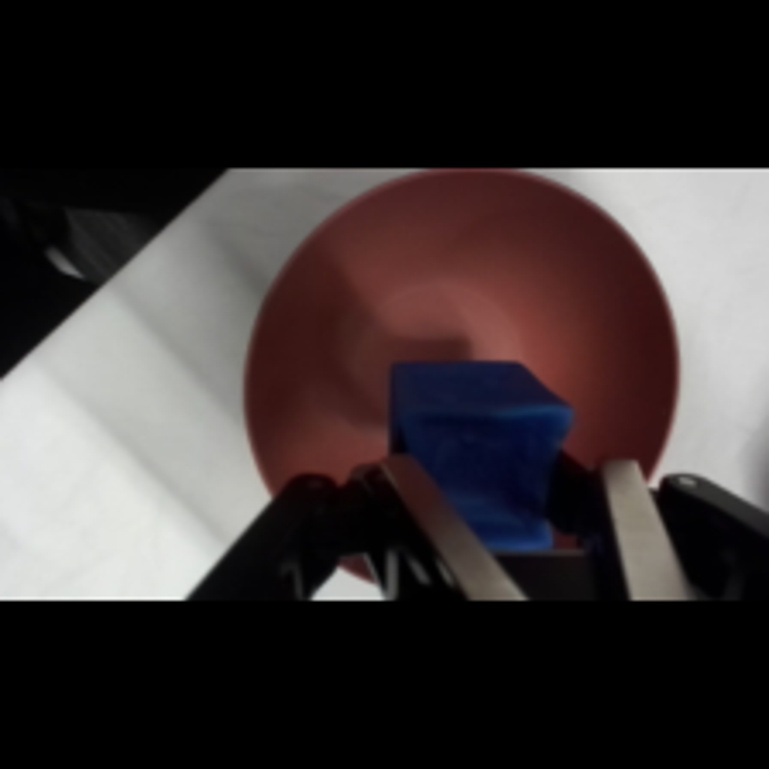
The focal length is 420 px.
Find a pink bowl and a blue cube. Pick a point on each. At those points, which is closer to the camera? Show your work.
Pink bowl: at (434, 266), depth ≈ 20.2 cm
Blue cube: at (492, 437), depth ≈ 12.4 cm
Depths: 12.4 < 20.2
Answer: blue cube
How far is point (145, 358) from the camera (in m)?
0.210
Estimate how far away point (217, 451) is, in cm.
22.1
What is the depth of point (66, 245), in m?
1.062
